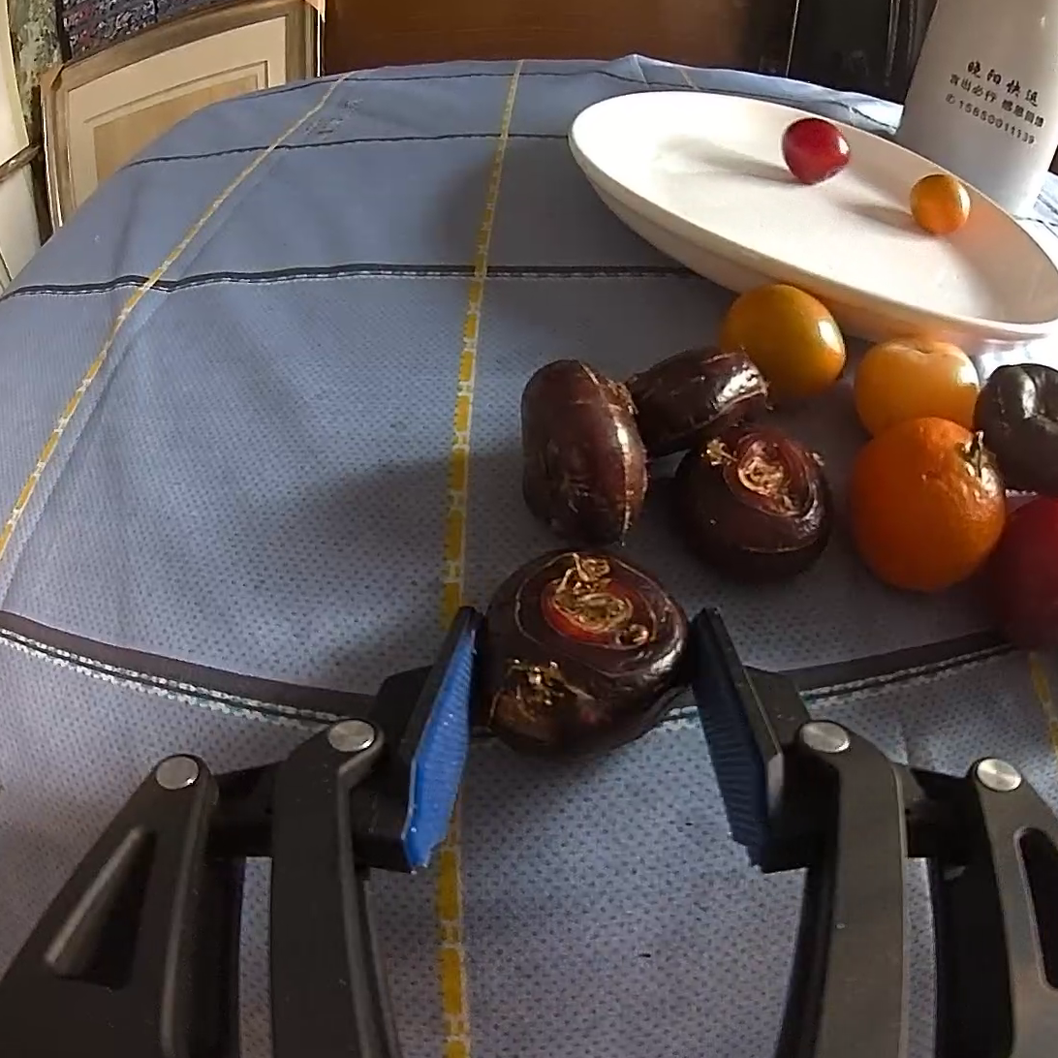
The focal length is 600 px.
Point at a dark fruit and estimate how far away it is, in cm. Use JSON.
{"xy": [581, 646], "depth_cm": 10.5}
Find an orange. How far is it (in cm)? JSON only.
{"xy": [925, 489], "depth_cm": 12.2}
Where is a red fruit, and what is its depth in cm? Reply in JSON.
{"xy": [1049, 573], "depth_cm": 11.4}
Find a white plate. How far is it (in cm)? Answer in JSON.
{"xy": [694, 174], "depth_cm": 28.2}
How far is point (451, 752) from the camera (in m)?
0.09
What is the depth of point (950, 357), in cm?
15.3
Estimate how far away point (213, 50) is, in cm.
70.7
